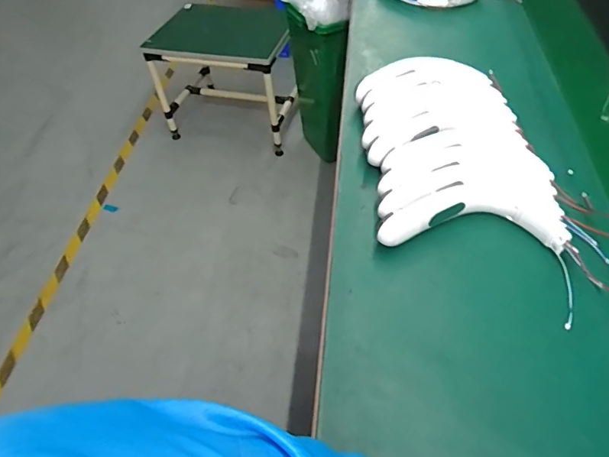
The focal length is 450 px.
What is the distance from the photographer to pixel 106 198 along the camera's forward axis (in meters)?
1.730

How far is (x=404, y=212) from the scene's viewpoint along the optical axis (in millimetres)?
564

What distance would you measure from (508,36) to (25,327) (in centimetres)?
156.3

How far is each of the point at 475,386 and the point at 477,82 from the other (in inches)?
19.90

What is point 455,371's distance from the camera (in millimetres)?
504

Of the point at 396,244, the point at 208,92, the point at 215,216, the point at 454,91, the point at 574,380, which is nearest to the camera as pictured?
the point at 574,380

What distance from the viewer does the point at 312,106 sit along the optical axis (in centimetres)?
183.3

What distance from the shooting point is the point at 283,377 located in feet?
4.210

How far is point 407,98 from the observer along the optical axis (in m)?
0.718

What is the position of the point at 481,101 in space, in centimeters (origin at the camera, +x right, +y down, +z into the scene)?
(28.9, -20.8, 71.9)

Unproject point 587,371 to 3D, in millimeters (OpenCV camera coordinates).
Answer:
(308, 155, 471)

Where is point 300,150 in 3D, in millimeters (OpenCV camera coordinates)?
(-15, -338, 1963)

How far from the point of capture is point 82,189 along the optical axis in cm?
181.5

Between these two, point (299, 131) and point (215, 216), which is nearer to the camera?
point (215, 216)

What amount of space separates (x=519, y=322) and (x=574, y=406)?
3.97 inches

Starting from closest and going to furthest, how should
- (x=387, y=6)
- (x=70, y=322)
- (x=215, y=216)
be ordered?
(x=387, y=6) → (x=70, y=322) → (x=215, y=216)

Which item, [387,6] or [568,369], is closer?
[568,369]

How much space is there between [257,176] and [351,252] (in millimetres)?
1234

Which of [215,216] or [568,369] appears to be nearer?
[568,369]

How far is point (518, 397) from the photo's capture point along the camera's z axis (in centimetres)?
48.1

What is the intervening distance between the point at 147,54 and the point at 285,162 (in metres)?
0.641

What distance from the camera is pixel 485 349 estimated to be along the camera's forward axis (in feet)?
1.664

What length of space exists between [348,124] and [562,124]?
0.366 metres
